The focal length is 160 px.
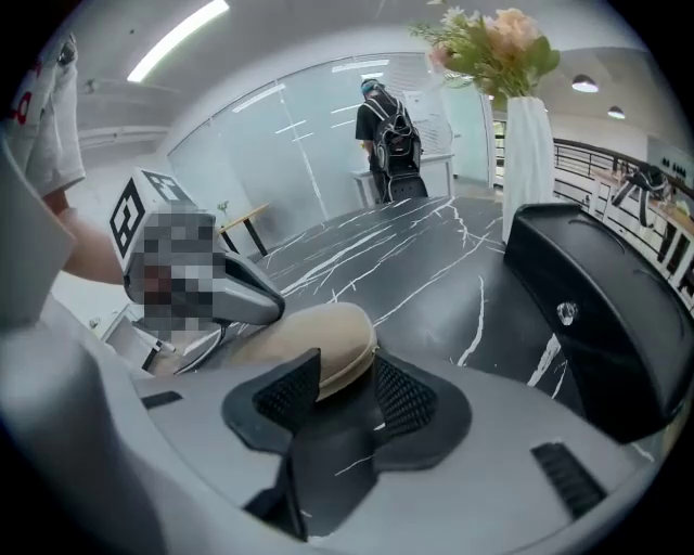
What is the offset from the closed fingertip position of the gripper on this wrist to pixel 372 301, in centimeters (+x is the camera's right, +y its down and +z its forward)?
(4.0, -1.5, 10.0)

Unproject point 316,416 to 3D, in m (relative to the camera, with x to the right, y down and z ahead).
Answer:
(-0.027, 0.128, 0.116)

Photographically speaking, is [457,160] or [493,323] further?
[457,160]

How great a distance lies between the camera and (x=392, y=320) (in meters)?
0.176

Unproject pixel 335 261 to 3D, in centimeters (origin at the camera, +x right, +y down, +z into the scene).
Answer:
(-2.2, -2.1, 31.1)

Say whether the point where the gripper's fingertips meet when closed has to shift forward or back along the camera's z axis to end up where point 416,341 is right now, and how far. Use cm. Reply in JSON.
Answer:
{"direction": "forward", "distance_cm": 4.0}

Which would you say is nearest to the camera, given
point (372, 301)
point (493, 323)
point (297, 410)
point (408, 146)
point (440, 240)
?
point (297, 410)

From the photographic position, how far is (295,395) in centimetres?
7.2

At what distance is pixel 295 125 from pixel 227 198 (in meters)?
1.539

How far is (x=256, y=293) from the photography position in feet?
0.432

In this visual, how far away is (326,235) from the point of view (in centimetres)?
43.3

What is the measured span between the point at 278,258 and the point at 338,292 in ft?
0.839

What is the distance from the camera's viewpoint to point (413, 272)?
0.738ft

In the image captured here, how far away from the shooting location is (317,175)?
7.138 feet

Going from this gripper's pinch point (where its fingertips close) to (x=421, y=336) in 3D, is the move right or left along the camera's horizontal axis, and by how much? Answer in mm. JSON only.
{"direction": "right", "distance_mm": 81}

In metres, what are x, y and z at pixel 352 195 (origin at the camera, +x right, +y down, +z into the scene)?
(0.090, -1.190, 2.385)

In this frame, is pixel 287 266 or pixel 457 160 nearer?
pixel 287 266

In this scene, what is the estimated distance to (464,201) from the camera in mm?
368

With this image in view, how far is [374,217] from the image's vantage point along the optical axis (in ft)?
1.430

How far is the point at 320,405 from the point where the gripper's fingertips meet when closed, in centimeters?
7.2

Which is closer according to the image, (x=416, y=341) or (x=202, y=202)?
(x=416, y=341)

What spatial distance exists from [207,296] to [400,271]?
0.230 metres

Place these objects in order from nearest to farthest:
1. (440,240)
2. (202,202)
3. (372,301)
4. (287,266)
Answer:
(372,301) < (440,240) < (287,266) < (202,202)

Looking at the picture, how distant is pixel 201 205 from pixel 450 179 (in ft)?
11.872

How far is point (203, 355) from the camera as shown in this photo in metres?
0.202

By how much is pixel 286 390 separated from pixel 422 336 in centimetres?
13.3

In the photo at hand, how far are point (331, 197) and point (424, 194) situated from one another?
1.643m
